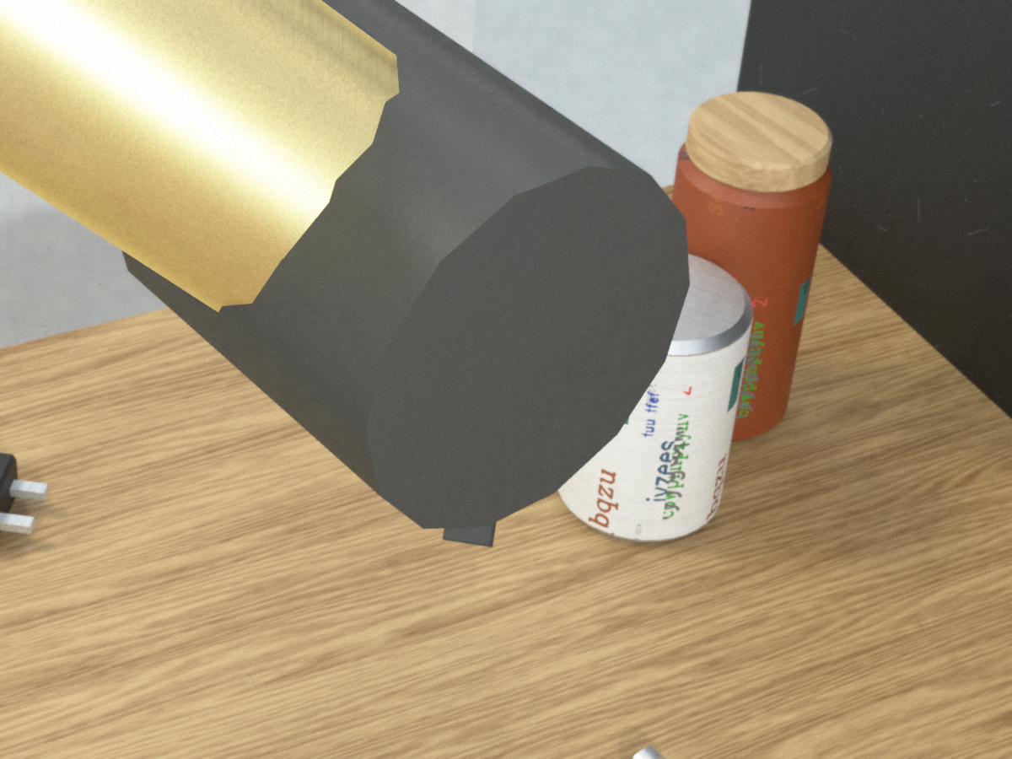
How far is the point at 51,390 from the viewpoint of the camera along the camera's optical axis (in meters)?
1.06

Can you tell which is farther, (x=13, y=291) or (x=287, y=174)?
(x=13, y=291)

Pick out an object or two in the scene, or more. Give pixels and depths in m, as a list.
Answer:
- jar (758, 227): 0.988 m

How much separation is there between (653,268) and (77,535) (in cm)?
57.3

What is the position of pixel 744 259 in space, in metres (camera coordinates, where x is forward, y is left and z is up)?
(0.999, -0.103, 0.052)

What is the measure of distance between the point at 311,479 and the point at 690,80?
2186 mm

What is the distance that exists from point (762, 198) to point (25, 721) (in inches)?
14.71

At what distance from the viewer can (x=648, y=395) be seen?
0.95 metres

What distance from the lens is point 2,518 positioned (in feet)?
3.18

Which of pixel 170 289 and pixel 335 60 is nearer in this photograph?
pixel 335 60

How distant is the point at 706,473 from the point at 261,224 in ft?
1.90

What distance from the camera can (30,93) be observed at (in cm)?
41.2

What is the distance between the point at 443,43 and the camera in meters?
0.47

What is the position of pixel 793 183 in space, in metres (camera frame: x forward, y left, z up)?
(0.981, -0.122, 0.083)

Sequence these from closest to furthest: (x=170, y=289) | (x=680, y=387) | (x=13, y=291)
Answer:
(x=170, y=289), (x=680, y=387), (x=13, y=291)

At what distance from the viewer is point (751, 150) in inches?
38.61

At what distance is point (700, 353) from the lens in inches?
37.15

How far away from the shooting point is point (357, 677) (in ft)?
3.05
